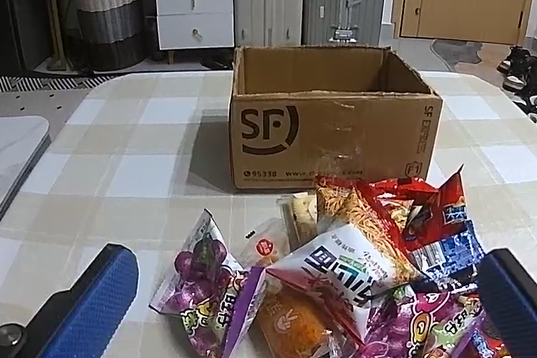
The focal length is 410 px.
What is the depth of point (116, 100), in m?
0.731
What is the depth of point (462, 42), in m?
3.112
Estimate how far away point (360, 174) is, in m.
0.536
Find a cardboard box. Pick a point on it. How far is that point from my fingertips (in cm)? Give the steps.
Where the fingertips would meet: at (307, 237), depth ≈ 13.1 cm
Cardboard box: at (346, 111), depth ≈ 49.5 cm
Forward = object depth - fingertip depth = 49.5 - 13.1 = 36.4 cm
Right of the fingertips ≈ 4.6 cm
Down from the fingertips ≈ -5.9 cm
Distance = sqrt(forward^2 + right^2 + down^2) = sqrt(36.4^2 + 4.6^2 + (-5.9)^2) = 37.2 cm
